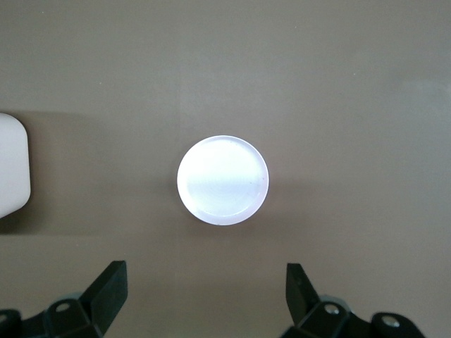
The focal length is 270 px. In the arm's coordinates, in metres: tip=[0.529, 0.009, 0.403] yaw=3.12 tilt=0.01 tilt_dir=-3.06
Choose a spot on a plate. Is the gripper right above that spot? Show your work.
Plate: at (223, 177)
Going straight down, the gripper lands at: (218, 176)
Gap right in the picture: about 0.010 m
Gap up in the picture: about -0.003 m
Picture right, in the arm's axes = (cos(yaw), sin(yaw)) = (cos(3.12), sin(3.12)) = (-1.000, 0.022)
Picture up, in the arm's axes = (-sin(yaw), cos(yaw)) = (-0.022, -1.000)
Move = gap right * picture right + gap up * picture up = 0.010 * (-1.000, 0.022) + (-0.003) * (-0.022, -1.000) = (-0.010, 0.003) m
Goal = tip + move = (0.529, 0.009) + (-0.010, 0.003) = (0.519, 0.012) m
Distance to move = sqrt((-0.010)^2 + 0.003^2) = 0.010 m
Lined up (within 0.02 m)? 0.010 < 0.02, so yes
